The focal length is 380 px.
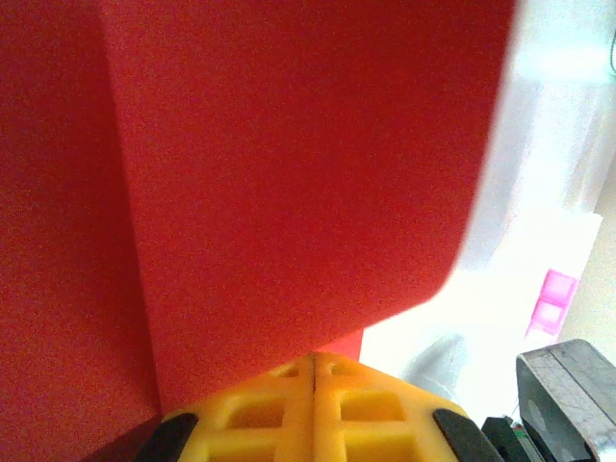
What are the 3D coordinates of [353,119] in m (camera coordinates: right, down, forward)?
(0.009, -0.023, 0.077)

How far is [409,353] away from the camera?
147 mm

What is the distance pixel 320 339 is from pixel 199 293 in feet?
0.138

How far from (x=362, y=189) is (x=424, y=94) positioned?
0.102 ft

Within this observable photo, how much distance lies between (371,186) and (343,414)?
4.9 centimetres

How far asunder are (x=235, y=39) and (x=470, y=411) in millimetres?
318

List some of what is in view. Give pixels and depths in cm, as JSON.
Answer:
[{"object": "red paper", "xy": [290, 164], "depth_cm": 6.8}]

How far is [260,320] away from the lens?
74 mm

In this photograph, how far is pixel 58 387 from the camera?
0.049 meters

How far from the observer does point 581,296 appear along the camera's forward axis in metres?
0.578

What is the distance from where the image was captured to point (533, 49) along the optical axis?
5.76 inches

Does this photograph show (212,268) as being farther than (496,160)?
No

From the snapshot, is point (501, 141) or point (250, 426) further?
point (501, 141)

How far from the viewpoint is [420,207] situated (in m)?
0.113

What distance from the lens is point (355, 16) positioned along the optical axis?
0.069 metres

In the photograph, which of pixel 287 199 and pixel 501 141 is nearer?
pixel 287 199

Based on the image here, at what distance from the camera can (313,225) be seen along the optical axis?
77 mm

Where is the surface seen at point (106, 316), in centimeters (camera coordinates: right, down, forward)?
(-2.7, 1.2, 5.1)
